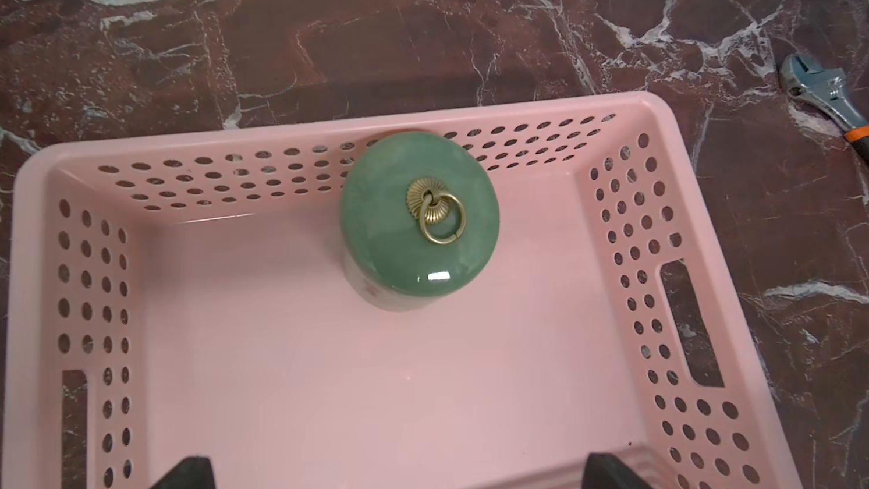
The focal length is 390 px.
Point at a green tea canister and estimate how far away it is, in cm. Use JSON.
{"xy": [419, 218], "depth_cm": 17.8}
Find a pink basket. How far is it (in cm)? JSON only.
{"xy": [32, 264], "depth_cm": 16.5}
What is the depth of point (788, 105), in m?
0.360
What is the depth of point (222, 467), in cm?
22.8
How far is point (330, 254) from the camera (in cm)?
26.5
